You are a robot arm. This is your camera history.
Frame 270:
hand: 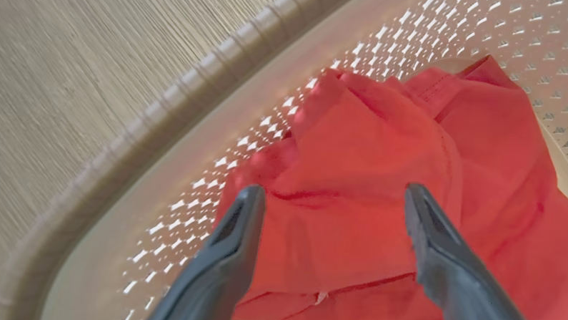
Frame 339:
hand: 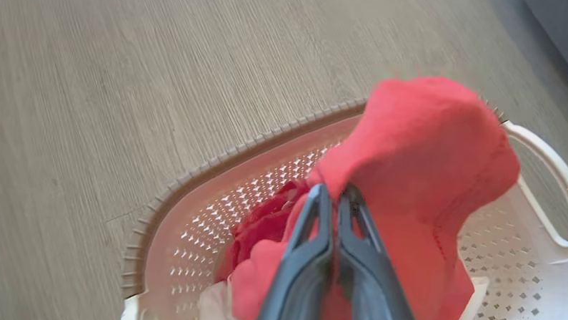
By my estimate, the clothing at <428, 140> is 10.7 centimetres from the camera.
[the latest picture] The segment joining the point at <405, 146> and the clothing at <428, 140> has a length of 0.8 centimetres.
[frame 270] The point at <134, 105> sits 28.3 centimetres from the camera.
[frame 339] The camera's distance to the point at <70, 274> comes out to 37.0 centimetres.
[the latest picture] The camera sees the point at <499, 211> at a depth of 28.2 centimetres.
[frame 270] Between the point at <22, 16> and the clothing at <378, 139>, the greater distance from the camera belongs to the point at <22, 16>.
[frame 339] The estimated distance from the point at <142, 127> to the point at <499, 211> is 37.3 centimetres.
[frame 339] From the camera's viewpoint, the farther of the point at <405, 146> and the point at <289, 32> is the point at <289, 32>.
